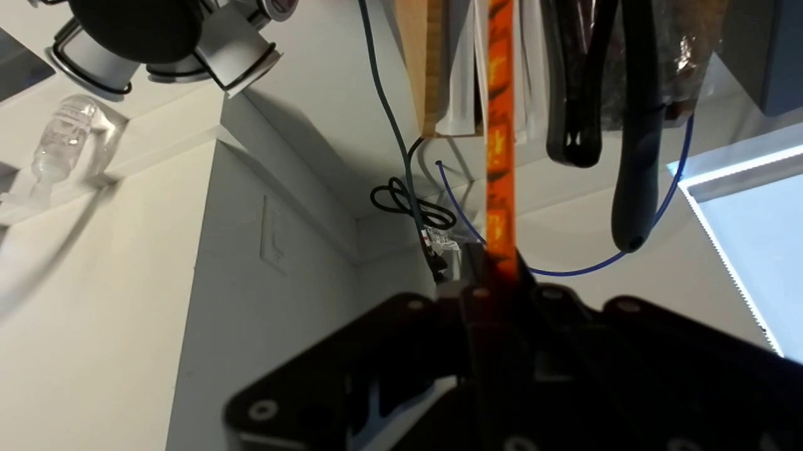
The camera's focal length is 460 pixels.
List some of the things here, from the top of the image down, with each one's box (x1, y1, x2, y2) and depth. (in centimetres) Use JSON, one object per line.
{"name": "clear plastic bag", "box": [563, 0, 728, 130], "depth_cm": 25.3}
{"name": "dark gray box", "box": [718, 0, 803, 117], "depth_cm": 35.6}
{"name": "black handled utensil", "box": [541, 0, 664, 252], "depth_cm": 24.7}
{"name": "clear plastic bottle", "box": [17, 95, 98, 209], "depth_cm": 64.8}
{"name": "black coiled cable", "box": [370, 137, 457, 231], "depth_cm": 84.8}

